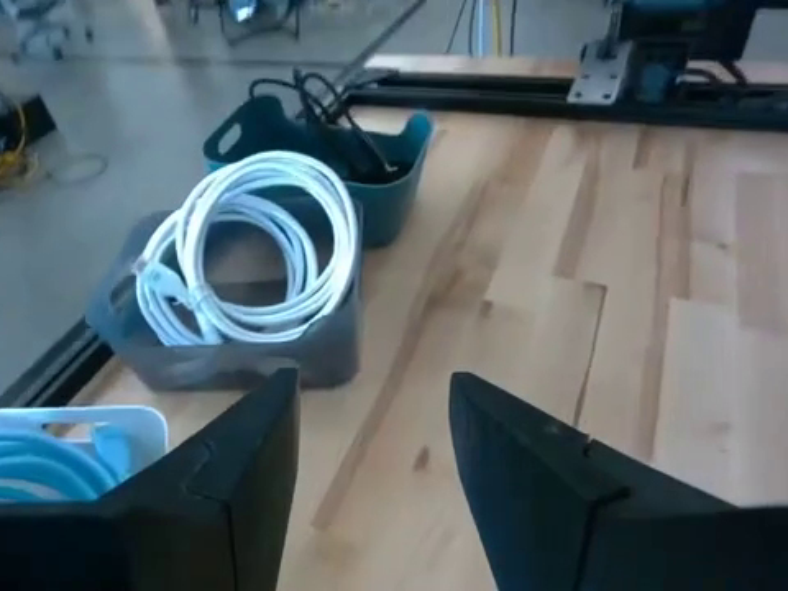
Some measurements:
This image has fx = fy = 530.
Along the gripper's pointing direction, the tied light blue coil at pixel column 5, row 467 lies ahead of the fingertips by 0.146 m.
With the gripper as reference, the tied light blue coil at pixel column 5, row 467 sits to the left.
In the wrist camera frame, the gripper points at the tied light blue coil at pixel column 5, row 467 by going down.
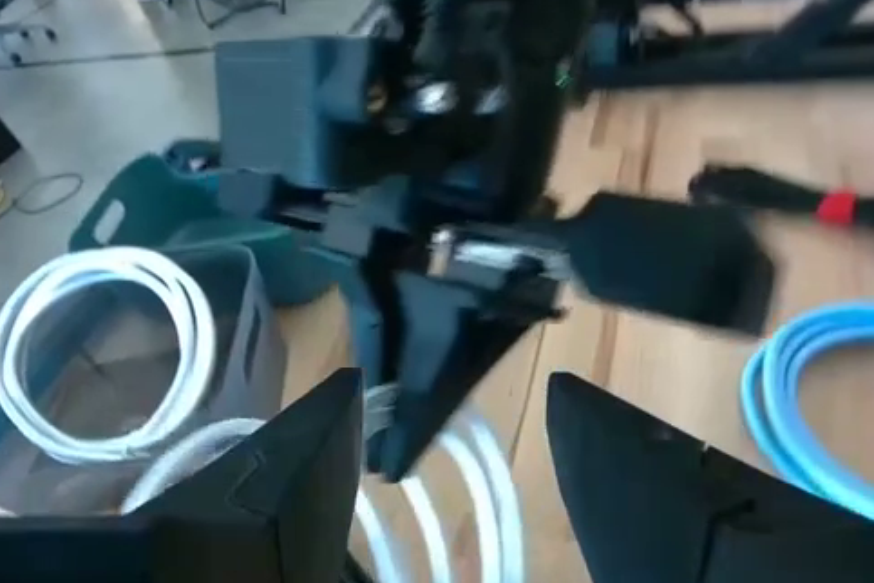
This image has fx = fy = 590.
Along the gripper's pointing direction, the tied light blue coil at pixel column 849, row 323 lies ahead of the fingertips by 0.192 m.
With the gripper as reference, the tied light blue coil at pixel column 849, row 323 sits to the right.
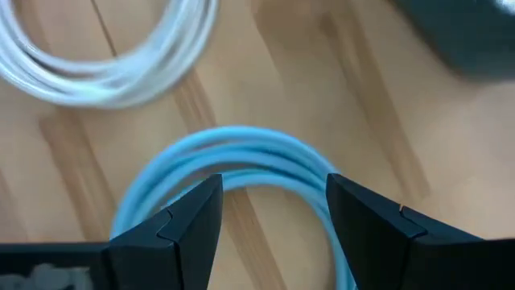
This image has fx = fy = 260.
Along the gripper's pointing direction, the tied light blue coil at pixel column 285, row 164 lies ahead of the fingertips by 0.038 m.
